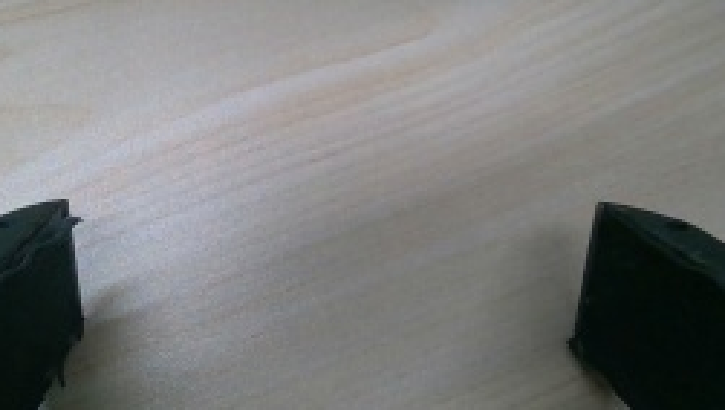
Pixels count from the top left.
* **the point at (576,252) depth:** 12.6 cm.
* **the point at (114,108) camera range:** 12.9 cm.
* **more distant: the point at (414,157) or the point at (610,359):** The point at (414,157).
* **the point at (619,295) z distance from camera:** 9.1 cm.
